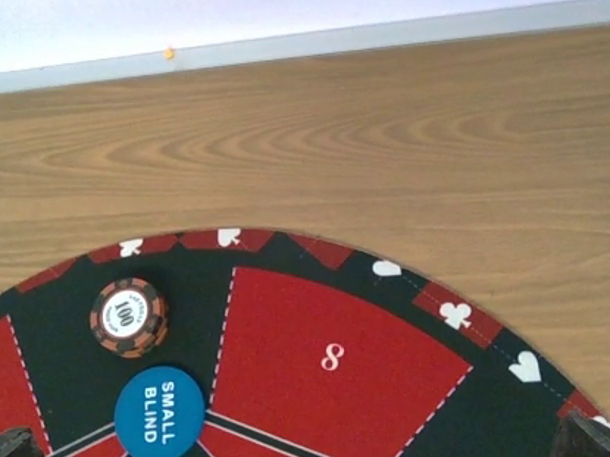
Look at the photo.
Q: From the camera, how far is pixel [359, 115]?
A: Approximately 13.7 inches
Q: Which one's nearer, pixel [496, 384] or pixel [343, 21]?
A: Pixel [496, 384]
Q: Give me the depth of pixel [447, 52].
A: Approximately 14.0 inches
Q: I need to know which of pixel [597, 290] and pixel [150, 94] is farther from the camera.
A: Pixel [150, 94]
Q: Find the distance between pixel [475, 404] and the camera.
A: Approximately 10.5 inches
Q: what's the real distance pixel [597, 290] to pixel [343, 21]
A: Approximately 9.0 inches
